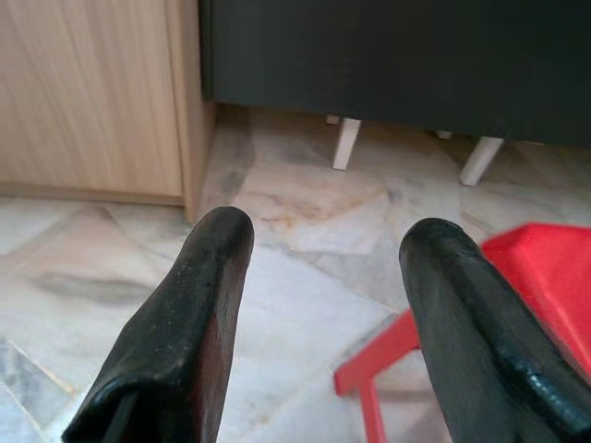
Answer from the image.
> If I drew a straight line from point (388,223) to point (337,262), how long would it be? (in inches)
7.8 inches
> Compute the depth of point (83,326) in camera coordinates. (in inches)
25.7 inches
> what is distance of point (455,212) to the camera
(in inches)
40.1 inches
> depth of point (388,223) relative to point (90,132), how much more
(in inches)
11.5 inches
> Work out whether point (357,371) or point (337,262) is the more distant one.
Point (337,262)
